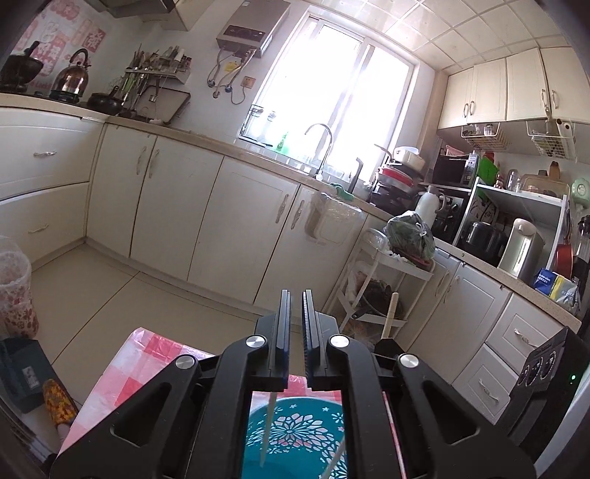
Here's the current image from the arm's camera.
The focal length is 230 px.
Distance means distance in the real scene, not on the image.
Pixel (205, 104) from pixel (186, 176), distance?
72.3 centimetres
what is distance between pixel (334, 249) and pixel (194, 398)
105.0 centimetres
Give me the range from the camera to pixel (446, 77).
125.5 centimetres
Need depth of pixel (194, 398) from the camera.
5.6 centimetres
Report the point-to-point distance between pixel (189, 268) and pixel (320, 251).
65.7 centimetres
